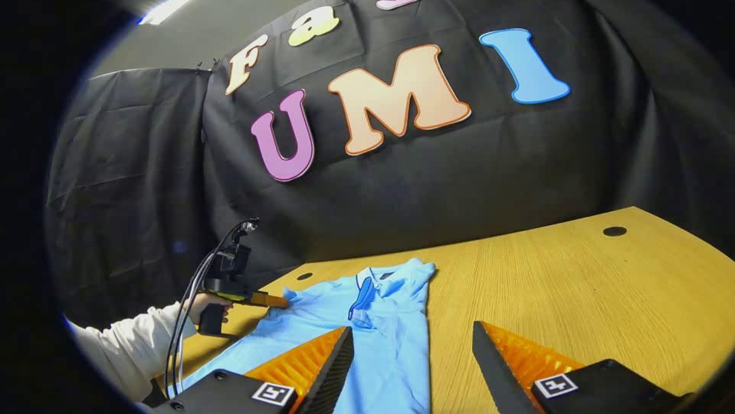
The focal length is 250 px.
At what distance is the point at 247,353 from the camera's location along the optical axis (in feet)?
1.02

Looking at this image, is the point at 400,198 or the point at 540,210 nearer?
the point at 540,210

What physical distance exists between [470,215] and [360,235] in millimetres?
330

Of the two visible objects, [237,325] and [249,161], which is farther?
[249,161]

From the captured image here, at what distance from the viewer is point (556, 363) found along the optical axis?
6.3 cm

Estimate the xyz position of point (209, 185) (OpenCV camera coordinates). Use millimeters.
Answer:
(-748, -123, 972)

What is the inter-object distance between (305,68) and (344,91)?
22.9 cm

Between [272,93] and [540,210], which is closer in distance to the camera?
[540,210]

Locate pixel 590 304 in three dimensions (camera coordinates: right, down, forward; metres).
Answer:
(0.271, 0.136, 0.184)

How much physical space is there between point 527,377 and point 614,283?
30.1 cm

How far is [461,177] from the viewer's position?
0.58 metres

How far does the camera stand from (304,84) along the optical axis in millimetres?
733

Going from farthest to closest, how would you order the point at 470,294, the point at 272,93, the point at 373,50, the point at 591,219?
the point at 272,93 > the point at 373,50 > the point at 591,219 > the point at 470,294

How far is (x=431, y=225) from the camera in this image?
64.0cm

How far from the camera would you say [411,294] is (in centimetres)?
39.2

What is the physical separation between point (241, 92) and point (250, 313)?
36.95 inches

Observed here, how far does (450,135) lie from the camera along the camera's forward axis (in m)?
0.57

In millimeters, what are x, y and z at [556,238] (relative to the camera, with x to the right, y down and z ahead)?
(406, 73, 413)

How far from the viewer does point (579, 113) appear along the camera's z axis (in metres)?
0.41

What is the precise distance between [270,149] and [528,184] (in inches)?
31.63

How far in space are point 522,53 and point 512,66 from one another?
6.9 centimetres

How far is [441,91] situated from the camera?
0.56 meters

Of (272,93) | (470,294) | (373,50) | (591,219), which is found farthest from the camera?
(272,93)
